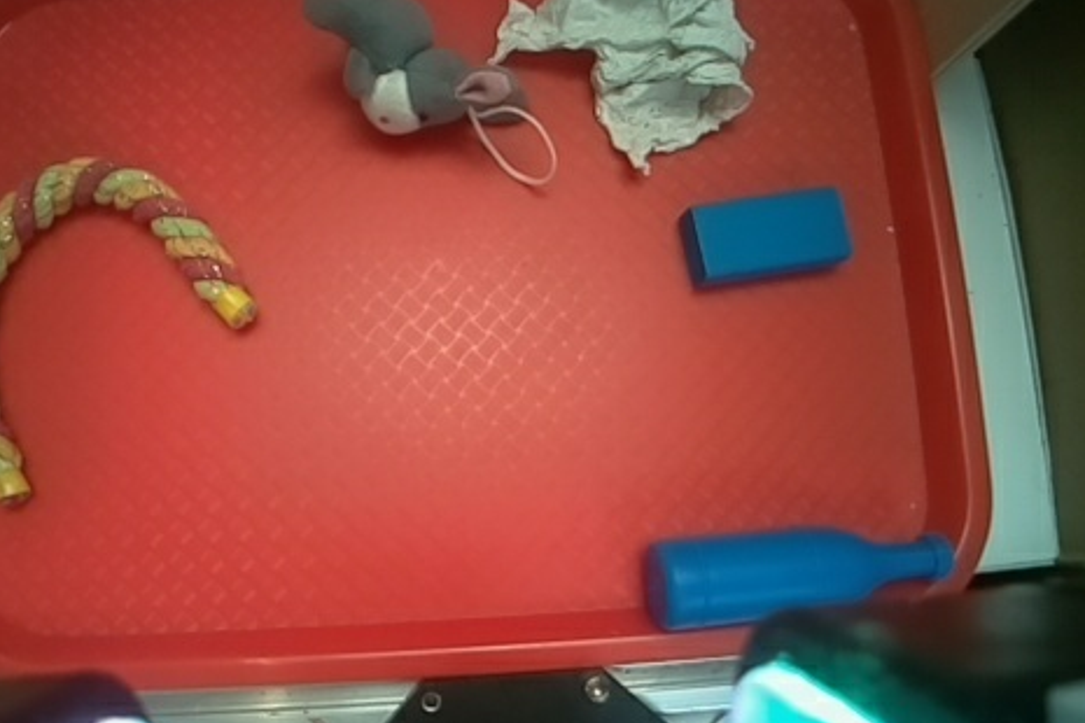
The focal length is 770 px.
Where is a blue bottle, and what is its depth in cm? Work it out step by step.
Pixel: (792, 572)
Edges: (646, 588), (955, 560)
Apparent size = sqrt((955 - 646)^2 + (588 - 560)^2) = 310 px
True size ≈ 11.2 cm
Depth = focal length * true size / apparent size = 770 * 11.2 / 310 = 27.8 cm
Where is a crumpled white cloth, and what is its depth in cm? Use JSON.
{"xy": [661, 45], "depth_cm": 29.1}
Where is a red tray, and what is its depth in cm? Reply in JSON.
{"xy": [432, 537], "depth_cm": 29.5}
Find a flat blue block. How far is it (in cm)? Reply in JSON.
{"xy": [768, 236], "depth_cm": 29.5}
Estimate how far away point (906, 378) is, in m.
0.305
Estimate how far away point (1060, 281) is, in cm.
29.4
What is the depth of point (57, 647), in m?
0.284
